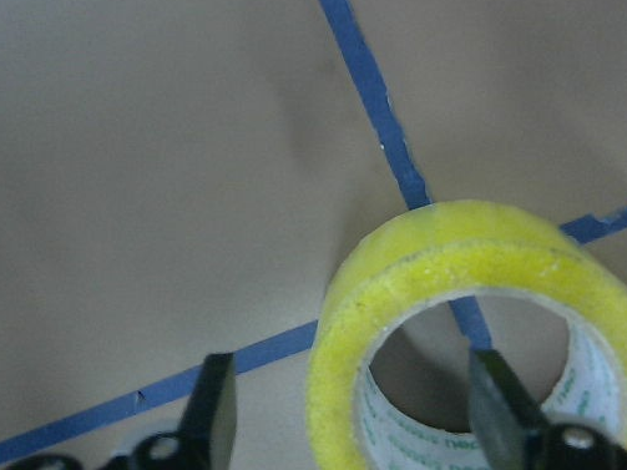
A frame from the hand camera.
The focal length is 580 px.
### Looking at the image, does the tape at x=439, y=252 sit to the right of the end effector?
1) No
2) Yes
2

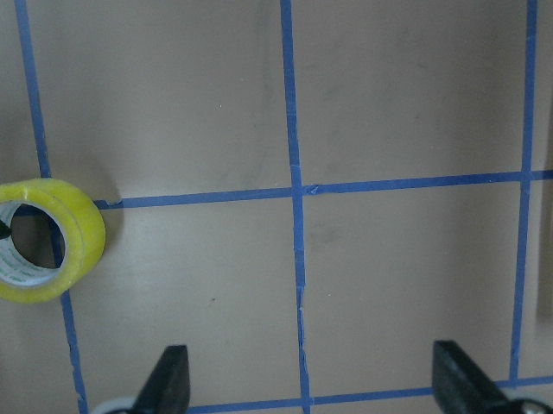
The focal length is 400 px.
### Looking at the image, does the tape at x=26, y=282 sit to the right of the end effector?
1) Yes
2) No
2

